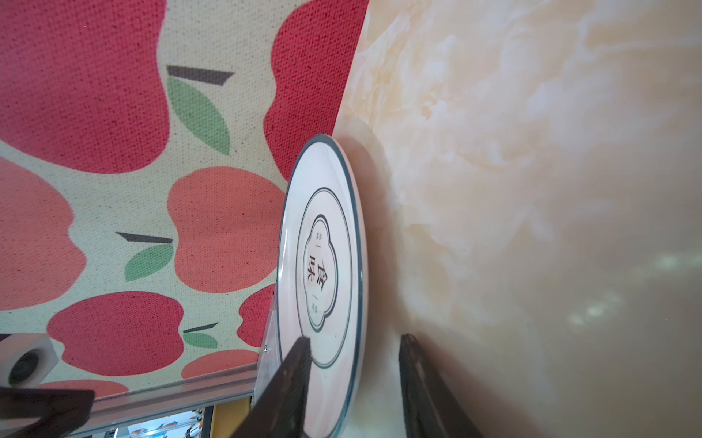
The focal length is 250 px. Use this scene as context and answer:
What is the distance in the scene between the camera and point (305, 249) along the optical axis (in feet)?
0.692

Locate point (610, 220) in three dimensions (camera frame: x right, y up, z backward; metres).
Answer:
(0.050, -0.002, -0.048)

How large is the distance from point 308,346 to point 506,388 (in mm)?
62

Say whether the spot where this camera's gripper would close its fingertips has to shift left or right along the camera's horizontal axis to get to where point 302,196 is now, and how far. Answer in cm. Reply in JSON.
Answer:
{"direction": "left", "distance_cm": 4.5}

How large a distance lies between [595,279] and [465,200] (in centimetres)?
3.6

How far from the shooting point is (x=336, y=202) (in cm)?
15.8

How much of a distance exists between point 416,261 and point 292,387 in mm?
58

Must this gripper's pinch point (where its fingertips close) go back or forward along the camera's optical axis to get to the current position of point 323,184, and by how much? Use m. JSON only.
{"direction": "forward", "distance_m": 0.082}

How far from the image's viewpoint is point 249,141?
23.8 centimetres

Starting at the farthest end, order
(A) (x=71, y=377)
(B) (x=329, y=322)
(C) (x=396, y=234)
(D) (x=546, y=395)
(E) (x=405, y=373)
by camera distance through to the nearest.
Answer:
1. (A) (x=71, y=377)
2. (B) (x=329, y=322)
3. (C) (x=396, y=234)
4. (E) (x=405, y=373)
5. (D) (x=546, y=395)

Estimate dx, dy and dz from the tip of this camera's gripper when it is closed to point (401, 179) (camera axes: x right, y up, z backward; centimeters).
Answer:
(2.2, 6.3, -1.5)

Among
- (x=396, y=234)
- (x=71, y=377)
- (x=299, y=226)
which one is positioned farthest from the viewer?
(x=71, y=377)

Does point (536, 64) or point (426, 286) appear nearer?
point (536, 64)

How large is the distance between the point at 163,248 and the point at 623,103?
354 millimetres

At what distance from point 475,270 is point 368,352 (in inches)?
2.99

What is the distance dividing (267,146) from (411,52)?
0.581ft

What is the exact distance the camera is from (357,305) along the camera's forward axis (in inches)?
3.73

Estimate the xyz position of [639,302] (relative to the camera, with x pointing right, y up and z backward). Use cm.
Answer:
(5.1, -1.6, -4.4)

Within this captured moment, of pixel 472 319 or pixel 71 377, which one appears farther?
pixel 71 377

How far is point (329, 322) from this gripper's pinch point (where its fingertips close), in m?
0.062

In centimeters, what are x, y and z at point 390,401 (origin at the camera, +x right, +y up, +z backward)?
(1.5, -7.7, -10.5)

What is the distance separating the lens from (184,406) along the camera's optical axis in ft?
1.365

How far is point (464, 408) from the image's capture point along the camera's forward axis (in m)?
0.074

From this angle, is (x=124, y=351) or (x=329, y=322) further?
(x=124, y=351)

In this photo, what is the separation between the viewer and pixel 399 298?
10.4 cm

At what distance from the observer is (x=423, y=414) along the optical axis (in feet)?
0.221

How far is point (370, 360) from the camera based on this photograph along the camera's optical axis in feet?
0.398
